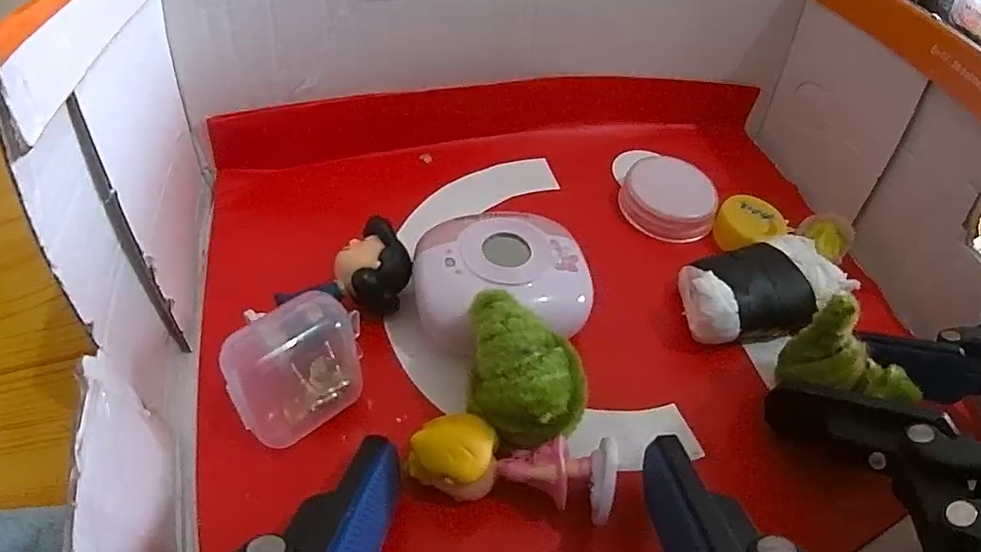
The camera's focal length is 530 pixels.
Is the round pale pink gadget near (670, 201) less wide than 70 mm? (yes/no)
Yes
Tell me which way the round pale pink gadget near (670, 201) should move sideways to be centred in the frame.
Left
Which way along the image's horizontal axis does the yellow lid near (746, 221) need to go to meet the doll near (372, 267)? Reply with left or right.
Left
